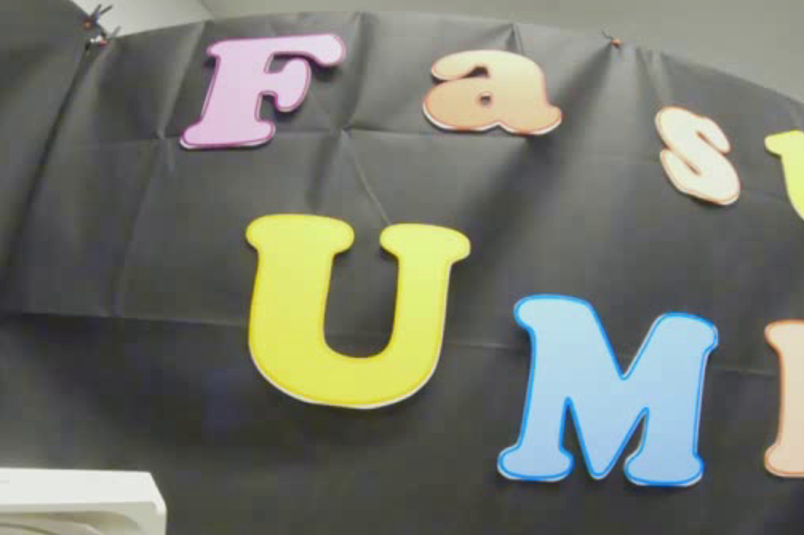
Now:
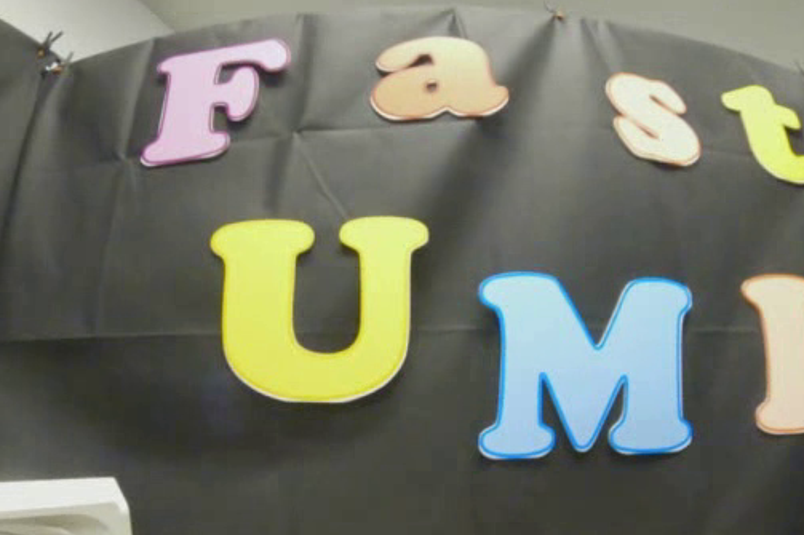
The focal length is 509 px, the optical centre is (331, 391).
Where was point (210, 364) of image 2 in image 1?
[231, 357]
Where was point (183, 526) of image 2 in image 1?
[185, 521]
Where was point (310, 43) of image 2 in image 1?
[366, 43]
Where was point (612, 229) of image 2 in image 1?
[649, 260]
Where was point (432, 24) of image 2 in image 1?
[490, 37]
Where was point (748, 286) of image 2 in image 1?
[772, 330]
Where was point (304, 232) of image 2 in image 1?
[344, 232]
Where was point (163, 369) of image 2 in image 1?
[180, 357]
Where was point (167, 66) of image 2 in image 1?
[217, 50]
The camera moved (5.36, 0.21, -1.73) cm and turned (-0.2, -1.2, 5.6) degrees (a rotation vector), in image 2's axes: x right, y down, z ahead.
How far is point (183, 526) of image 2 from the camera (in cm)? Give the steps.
Match in image 1: (185, 521)
Lens distortion: too large to triangulate
Estimated depth ≈ 82.9 cm
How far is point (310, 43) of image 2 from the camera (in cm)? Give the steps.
Match in image 1: (366, 43)
Lens distortion: too large to triangulate
Estimated depth ≈ 82.2 cm
